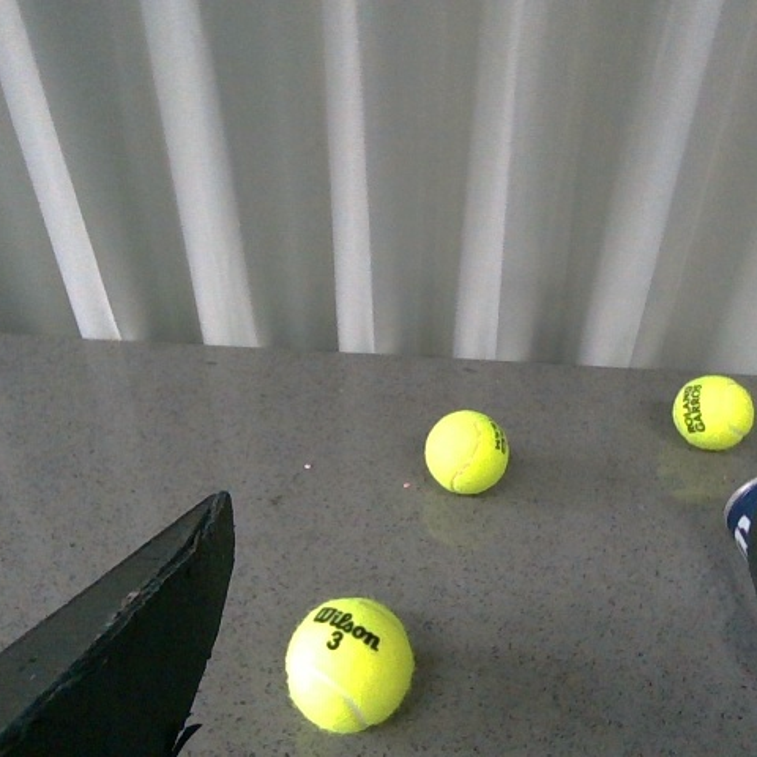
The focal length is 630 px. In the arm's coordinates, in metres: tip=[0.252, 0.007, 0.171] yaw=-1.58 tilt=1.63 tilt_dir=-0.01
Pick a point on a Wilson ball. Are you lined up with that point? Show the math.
Wilson ball: at (347, 664)
Spot straight below the gripper: below the picture
Error right in the picture ≈ -0.044 m
Error up in the picture ≈ 0.140 m
Picture right, in the arm's axes = (cos(yaw), sin(yaw)) = (cos(-1.58), sin(-1.58)) = (-0.009, -1.000)
Picture up, in the arm's axes = (-sin(yaw), cos(yaw)) = (1.000, -0.009)
Move = error right × picture right + error up × picture up = -0.044 × (-0.009, -1.000) + 0.140 × (1.000, -0.009) = (0.140, 0.043) m
Goal = tip + move = (0.252, 0.007) + (0.140, 0.043) = (0.392, 0.050) m
Distance to move = √(0.140² + 0.043²) = 0.146 m
Lined up (within 0.02 m)? 0.146 ≥ 0.02, so no
